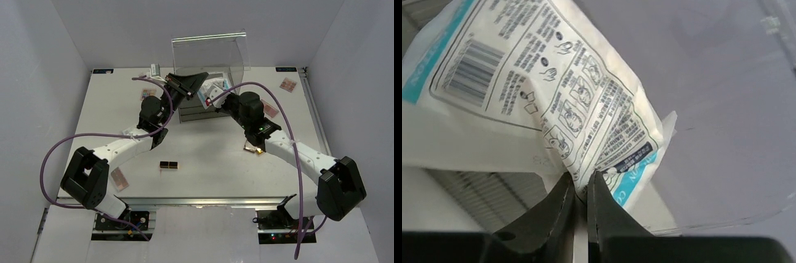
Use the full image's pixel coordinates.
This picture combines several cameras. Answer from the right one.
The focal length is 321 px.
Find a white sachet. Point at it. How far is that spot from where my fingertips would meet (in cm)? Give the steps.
Where the fingertips would meet: at (582, 179), depth ≈ 14.9 cm
White sachet: at (522, 82), depth ≈ 10.8 cm
Forward = object depth − fingertip depth = 10.8 − 14.9 = -4.1 cm
Right of the fingertips ≈ -1.8 cm
Down from the fingertips ≈ -3.7 cm
Distance = √(forward² + right² + down²) = √((-4.1)² + (-1.8)² + (-3.7)²) = 5.8 cm
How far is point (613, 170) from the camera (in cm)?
13.5
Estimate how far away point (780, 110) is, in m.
0.364
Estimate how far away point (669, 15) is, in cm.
30.0
